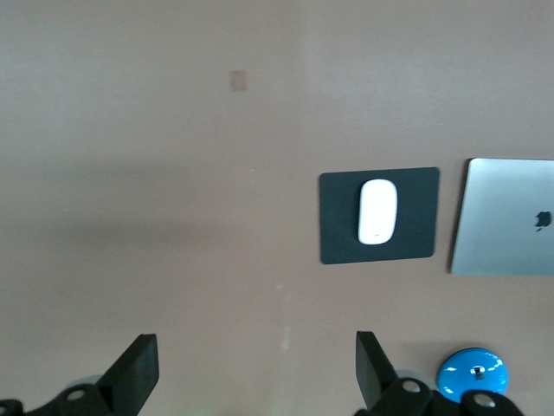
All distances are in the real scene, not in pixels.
How far from the spot at (x=104, y=74) is the spot at (x=348, y=373)?
Answer:
approx 67.6 centimeters
How far is it from the spot at (x=410, y=123) over to the spot at (x=107, y=188)?
Answer:
Roughly 49.7 centimeters in a straight line.
Which of the spot at (x=348, y=373) or the spot at (x=73, y=61) is the shorter distance from the camera?
Answer:
Looks like the spot at (x=73, y=61).
what depth is the spot at (x=410, y=123) at
Answer:
Maybe 53.5 centimeters.
depth of the spot at (x=107, y=188)
Answer:
53.7 centimeters.
I want to know how far the spot at (x=126, y=283) is from the spot at (x=78, y=81).
Answer:
33.2 centimeters or so.
which is nearer, the spot at (x=126, y=283) or the spot at (x=104, y=74)
Answer:
The spot at (x=104, y=74) is closest.
